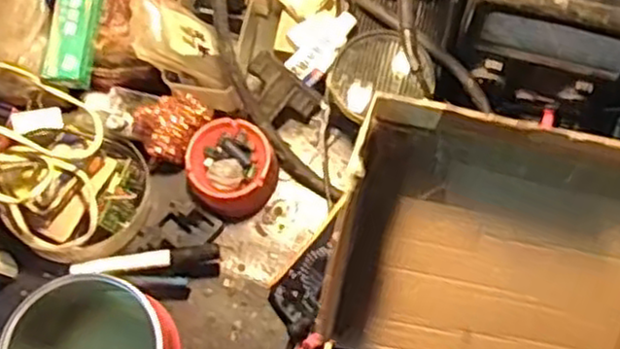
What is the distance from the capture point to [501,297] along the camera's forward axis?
0.57m

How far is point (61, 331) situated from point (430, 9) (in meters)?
0.47

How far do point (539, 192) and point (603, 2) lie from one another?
0.532 feet

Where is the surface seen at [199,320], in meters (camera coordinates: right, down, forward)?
(-0.103, 0.136, 0.686)

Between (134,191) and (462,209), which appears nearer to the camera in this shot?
(462,209)

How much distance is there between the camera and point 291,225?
0.71m

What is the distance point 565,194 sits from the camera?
1.808ft

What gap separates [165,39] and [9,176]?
193mm

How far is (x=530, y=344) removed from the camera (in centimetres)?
57.9

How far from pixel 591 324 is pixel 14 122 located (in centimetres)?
53.2

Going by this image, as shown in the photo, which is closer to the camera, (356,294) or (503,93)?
(356,294)

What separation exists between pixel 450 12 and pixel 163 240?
352mm

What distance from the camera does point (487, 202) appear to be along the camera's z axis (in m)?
0.56

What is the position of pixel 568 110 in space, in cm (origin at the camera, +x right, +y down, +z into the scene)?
(25.6, -6.3, 70.7)

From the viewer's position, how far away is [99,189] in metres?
0.70

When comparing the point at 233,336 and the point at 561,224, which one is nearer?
the point at 561,224

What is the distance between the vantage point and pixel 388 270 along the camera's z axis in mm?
579

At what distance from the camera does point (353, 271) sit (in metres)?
0.58

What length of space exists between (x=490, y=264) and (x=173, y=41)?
1.160 ft

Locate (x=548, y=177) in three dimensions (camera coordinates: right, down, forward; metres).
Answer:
(0.183, 0.002, 0.551)

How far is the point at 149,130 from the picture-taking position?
2.336 feet
